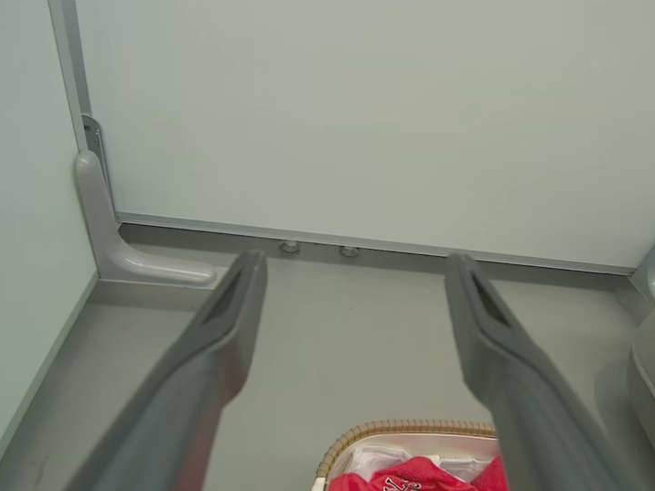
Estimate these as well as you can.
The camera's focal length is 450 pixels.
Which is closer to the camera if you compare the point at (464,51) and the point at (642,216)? The point at (464,51).
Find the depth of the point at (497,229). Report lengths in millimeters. 754mm.
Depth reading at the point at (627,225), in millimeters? 752mm.
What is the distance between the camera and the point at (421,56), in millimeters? 569mm.
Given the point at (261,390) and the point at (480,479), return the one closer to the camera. The point at (480,479).
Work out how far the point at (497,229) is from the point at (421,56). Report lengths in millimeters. 333mm.
